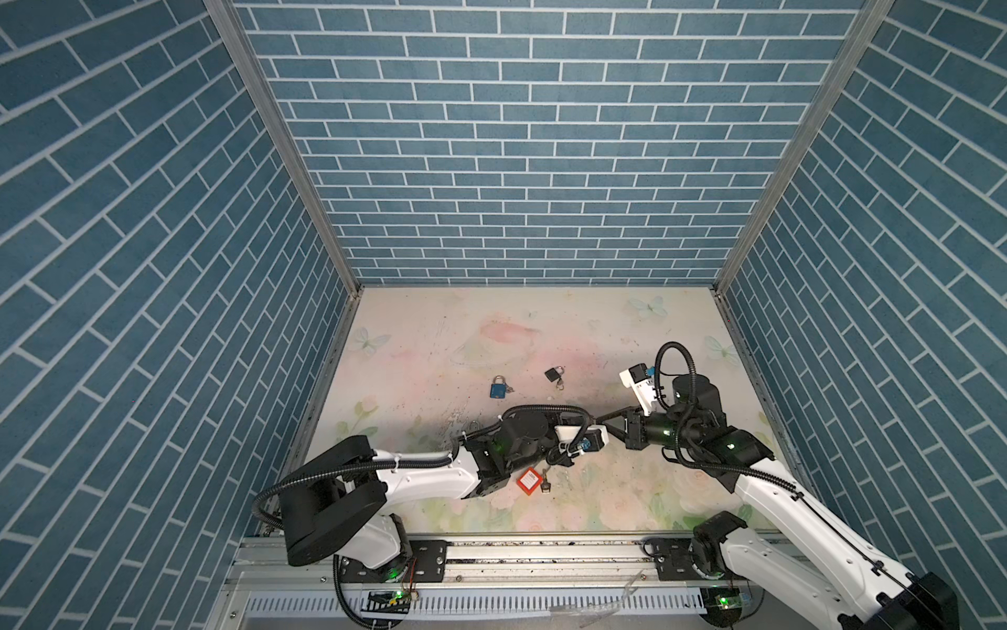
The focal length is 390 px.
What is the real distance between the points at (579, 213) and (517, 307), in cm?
33.4
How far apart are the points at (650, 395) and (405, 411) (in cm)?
59.1
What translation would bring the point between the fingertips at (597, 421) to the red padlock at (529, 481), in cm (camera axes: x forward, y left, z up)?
8.1, 13.1, -15.1
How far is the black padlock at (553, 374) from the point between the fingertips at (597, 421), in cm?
28.3
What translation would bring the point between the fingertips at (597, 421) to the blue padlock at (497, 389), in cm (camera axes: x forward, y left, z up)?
23.6, 21.1, 2.1
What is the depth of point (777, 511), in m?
0.508
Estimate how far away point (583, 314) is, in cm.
117.4
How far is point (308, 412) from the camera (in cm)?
100.9
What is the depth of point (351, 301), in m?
1.261
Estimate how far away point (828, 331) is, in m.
0.834
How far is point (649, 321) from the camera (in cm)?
116.0
